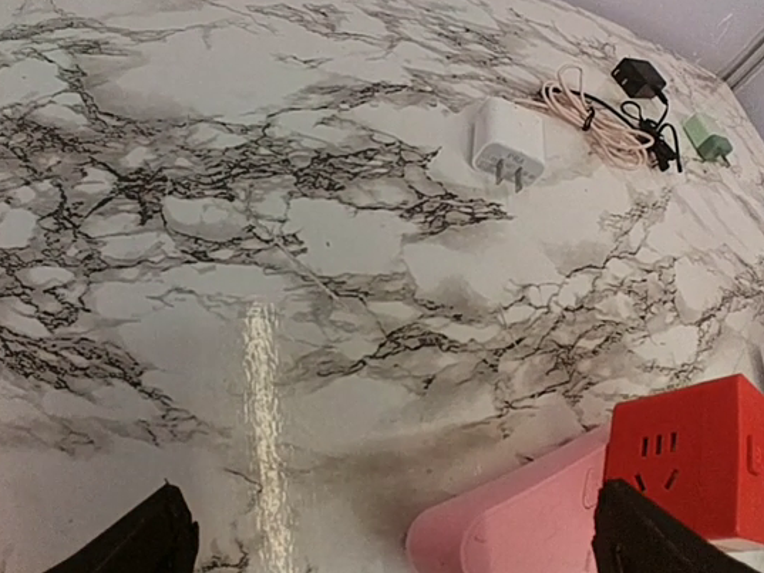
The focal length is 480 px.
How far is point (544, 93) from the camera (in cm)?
32.9
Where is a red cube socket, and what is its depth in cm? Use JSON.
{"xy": [700, 448], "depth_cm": 13.5}
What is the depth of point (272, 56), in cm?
26.7
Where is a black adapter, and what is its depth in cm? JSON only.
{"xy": [638, 76], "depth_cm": 39.3}
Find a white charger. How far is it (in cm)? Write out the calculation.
Location: (508, 151)
Opposite edges: (474, 130), (544, 159)
Apparent size = √((544 − 474)² + (159 − 130)²) = 76 px
Physical size ≈ 4.4 cm
Depth = focal length × physical size ÷ apparent size = 480 × 4.4 ÷ 76 = 27.8 cm
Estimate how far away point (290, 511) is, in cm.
16.0
